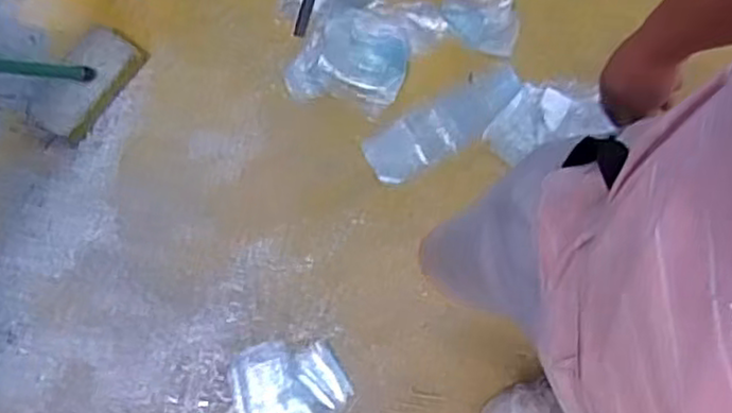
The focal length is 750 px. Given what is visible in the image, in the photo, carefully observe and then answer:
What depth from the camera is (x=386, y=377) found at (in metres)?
1.448

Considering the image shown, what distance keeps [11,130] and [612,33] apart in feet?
4.334

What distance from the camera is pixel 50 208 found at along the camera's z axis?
5.185ft

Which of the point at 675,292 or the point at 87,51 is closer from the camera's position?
the point at 675,292

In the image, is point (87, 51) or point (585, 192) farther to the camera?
point (87, 51)

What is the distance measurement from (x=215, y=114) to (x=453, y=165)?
50.7cm

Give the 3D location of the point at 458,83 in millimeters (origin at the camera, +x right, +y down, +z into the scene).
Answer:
(198, -259, 1589)

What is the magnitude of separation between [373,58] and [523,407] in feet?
2.539

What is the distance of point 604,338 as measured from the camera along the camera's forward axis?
417 mm

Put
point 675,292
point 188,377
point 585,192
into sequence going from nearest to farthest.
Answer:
point 675,292
point 585,192
point 188,377

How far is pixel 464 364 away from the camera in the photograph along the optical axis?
1.431 m

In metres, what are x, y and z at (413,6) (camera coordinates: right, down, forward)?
(0.102, -0.420, 1.603)

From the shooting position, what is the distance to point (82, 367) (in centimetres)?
150.7

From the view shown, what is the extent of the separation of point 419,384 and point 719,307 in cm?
113.7

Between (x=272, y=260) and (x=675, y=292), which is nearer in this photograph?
(x=675, y=292)

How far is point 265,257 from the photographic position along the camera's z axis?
152.9 cm

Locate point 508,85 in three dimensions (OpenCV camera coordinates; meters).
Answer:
(0.297, -0.250, 1.550)

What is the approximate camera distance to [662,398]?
37.9cm

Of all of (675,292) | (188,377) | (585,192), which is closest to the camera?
(675,292)

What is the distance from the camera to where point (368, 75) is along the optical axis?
159.6cm

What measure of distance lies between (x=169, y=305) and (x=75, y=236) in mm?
245

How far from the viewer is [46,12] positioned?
1.644 meters

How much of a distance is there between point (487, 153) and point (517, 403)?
0.506 m
